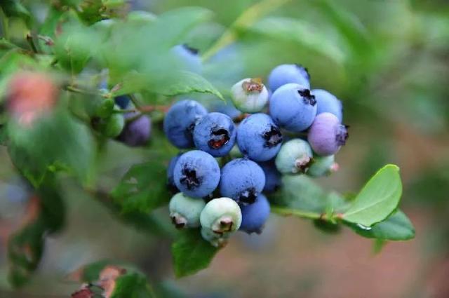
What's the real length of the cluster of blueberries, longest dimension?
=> About 5.8 cm
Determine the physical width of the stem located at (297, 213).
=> About 0.2 cm
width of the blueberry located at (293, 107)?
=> About 1.4 cm
